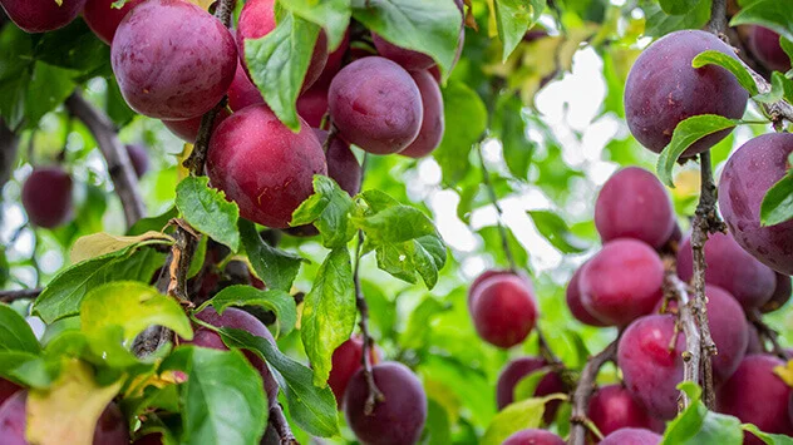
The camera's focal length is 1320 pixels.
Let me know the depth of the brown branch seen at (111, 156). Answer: 0.744 meters.
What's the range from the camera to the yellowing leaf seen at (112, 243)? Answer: 0.477 meters.
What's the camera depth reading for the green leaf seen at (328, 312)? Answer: 0.463 meters.
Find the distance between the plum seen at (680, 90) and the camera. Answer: 0.481 meters.
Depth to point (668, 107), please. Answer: 0.483 meters.
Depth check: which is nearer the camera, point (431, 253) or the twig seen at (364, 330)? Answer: Point (431, 253).
